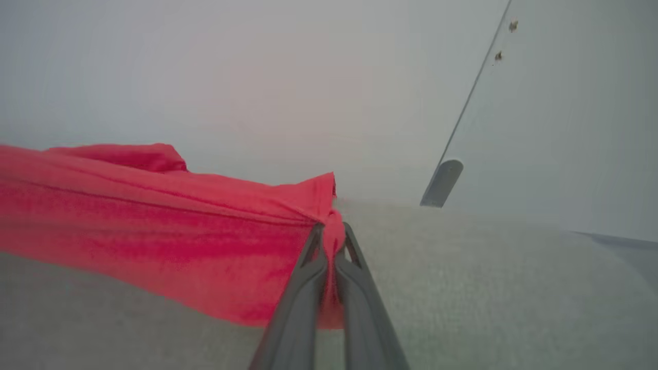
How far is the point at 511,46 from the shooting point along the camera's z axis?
0.923 ft

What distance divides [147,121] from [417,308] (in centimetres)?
43.0

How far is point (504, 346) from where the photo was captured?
16.1 centimetres

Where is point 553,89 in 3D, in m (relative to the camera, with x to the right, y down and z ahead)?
(0.288, -0.120, 0.312)

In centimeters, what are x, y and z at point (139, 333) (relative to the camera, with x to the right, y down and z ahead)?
(-11.7, 9.3, 15.4)

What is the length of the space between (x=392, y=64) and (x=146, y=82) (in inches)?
12.72

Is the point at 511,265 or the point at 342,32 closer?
the point at 511,265

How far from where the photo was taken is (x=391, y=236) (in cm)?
21.9

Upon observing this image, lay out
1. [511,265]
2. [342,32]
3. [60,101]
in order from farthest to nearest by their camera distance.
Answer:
[60,101], [342,32], [511,265]

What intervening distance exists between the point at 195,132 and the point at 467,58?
38.3 centimetres

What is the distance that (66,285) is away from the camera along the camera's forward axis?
17.3 centimetres

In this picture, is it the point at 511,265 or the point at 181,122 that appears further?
the point at 181,122

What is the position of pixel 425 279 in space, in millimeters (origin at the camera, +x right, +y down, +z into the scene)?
(74, 72, 190)

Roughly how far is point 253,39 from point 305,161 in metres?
0.184

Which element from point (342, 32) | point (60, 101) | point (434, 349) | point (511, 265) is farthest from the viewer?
point (60, 101)

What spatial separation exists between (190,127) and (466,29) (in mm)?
383

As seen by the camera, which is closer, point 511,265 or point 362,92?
point 511,265

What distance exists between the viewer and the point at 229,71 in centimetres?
31.9

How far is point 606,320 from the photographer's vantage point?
17.6cm

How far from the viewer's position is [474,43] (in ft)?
0.922

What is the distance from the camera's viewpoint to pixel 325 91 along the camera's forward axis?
0.330 metres

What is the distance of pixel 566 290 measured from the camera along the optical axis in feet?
0.626

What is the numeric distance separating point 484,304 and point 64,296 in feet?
0.972
